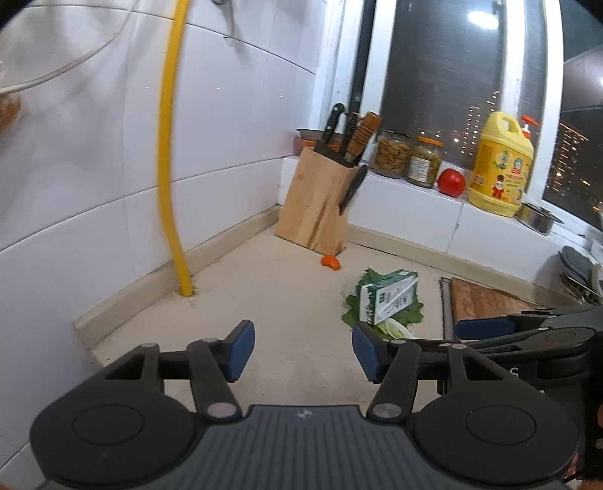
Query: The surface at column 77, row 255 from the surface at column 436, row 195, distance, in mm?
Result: 676 millimetres
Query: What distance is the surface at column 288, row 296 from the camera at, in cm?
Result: 46 centimetres
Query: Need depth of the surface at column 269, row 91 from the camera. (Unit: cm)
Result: 52 centimetres
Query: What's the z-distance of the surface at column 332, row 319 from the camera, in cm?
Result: 43 centimetres
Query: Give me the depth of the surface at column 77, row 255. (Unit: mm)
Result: 258 millimetres
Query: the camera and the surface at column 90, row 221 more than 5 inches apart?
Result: yes
